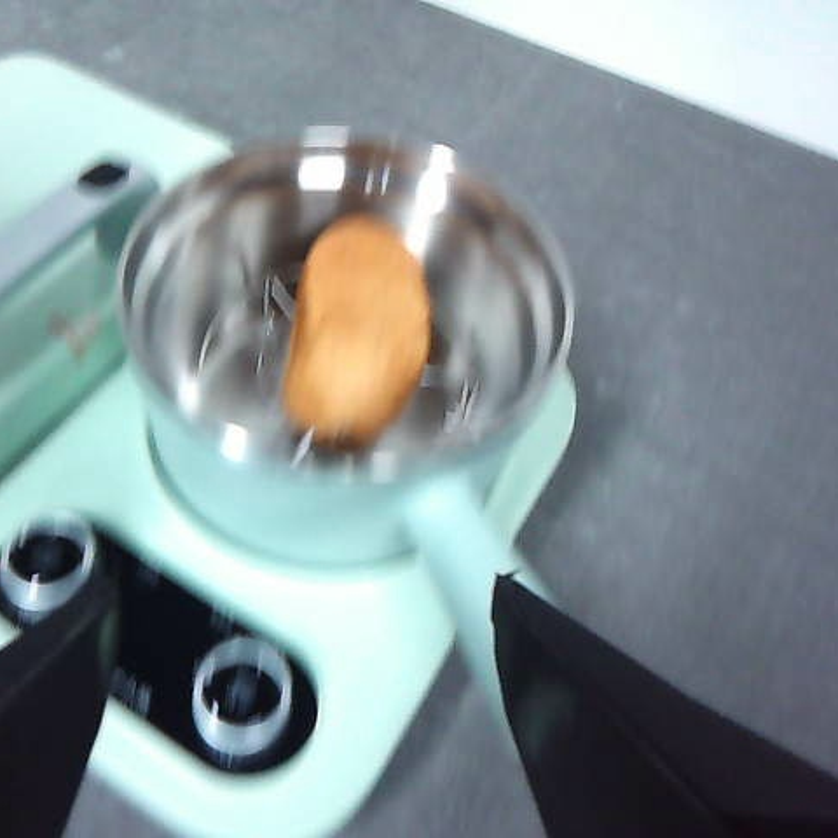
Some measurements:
What's the move from fingertips to the orange-brown potato at [355, 327], per gripper axis in centimeters?
=> Right 1.7cm / up 0.5cm / forward 15.3cm.
